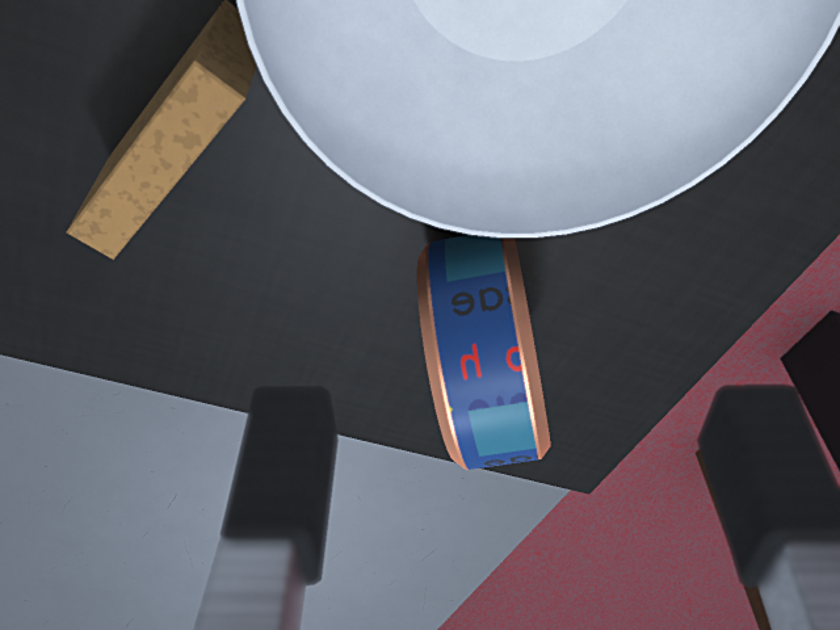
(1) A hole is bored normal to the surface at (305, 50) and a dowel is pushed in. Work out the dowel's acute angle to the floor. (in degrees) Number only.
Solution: 38
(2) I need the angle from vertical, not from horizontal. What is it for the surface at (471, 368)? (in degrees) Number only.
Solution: 53
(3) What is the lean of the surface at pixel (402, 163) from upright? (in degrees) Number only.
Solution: 34
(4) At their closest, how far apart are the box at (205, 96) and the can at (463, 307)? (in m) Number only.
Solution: 0.079
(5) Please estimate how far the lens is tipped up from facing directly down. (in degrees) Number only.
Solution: 42
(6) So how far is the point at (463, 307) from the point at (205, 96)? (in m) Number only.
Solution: 0.099
